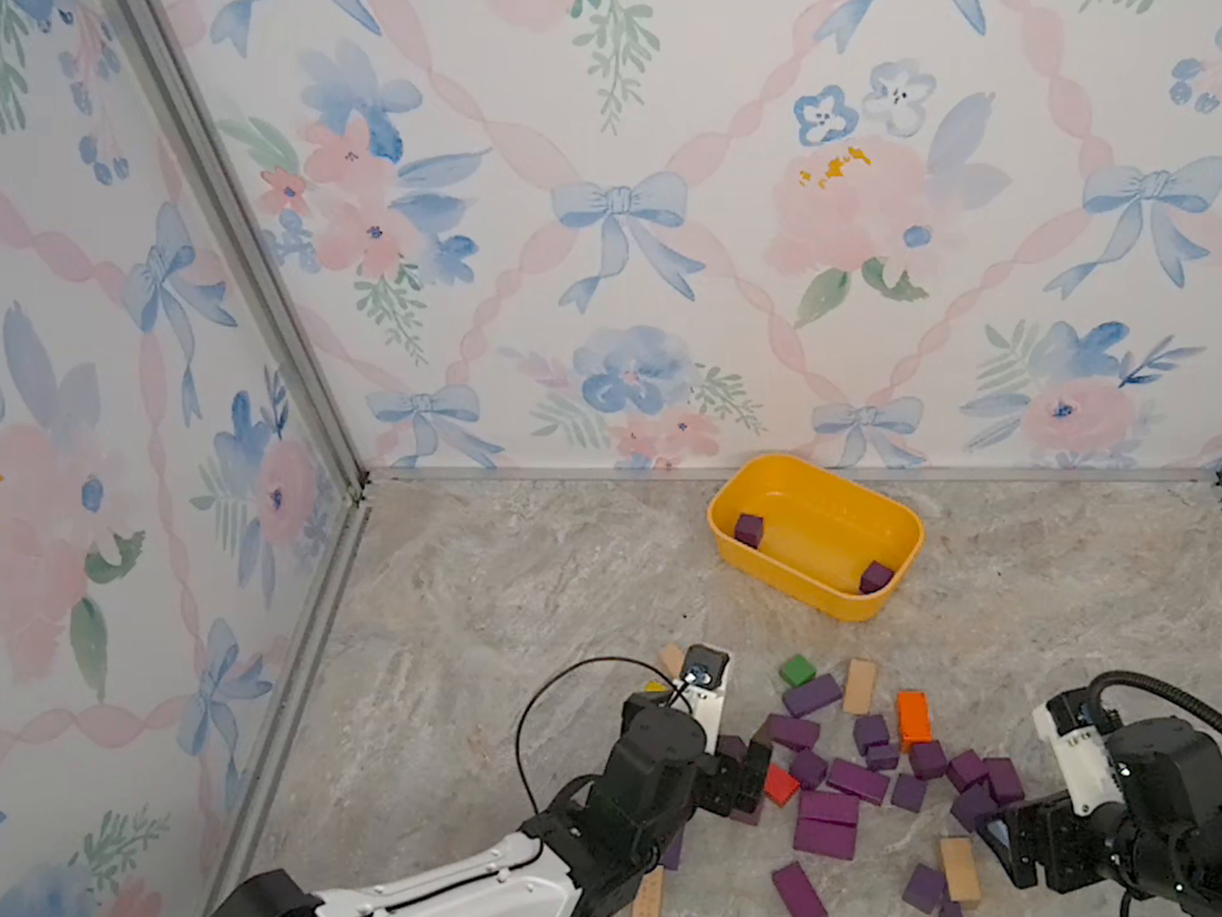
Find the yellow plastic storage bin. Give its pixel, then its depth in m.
(823, 527), 1.166 m
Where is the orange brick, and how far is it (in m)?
(915, 711), 0.995 m
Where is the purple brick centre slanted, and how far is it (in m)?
(848, 778), 0.956 m
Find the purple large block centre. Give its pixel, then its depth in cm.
(823, 824), 92.1 cm
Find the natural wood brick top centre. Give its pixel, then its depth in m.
(859, 687), 1.024 m
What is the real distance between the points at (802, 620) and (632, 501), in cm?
28.7
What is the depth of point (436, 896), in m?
0.53
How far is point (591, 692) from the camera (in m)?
1.02
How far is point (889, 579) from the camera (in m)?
1.05
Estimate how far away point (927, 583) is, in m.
1.13
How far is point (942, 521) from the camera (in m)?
1.19
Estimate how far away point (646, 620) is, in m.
1.09
